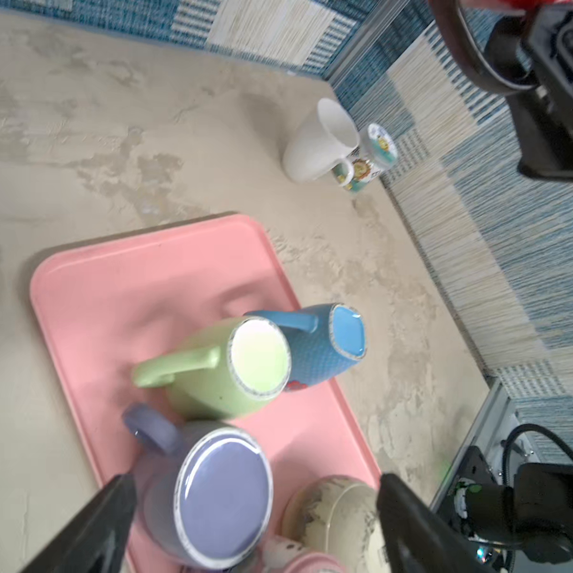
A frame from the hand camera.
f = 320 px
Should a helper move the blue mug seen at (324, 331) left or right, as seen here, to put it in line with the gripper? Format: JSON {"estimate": "left"}
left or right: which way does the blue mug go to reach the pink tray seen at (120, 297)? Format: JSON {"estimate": "left"}
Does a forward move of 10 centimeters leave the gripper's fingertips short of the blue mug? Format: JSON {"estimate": true}
